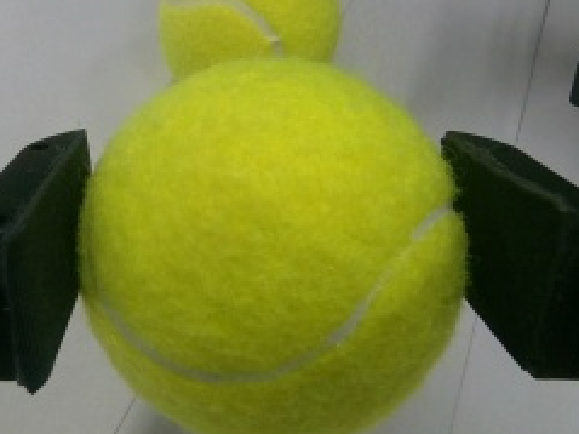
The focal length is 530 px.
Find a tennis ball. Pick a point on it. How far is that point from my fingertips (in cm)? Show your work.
Where the fingertips would meet: pixel (252, 190), depth ~ 10.8 cm
Tennis ball: pixel (274, 236), depth ~ 7.8 cm
Forward = object depth - fingertip depth = 7.8 - 10.8 = -3.0 cm
Right of the fingertips ~ 0.2 cm
Down from the fingertips ~ 0.8 cm
Straight-line distance = sqrt(forward**2 + right**2 + down**2) = sqrt((-3.0)**2 + 0.2**2 + 0.8**2) = 3.1 cm
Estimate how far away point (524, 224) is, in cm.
8.4
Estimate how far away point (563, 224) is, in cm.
7.6
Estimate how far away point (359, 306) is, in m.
0.080
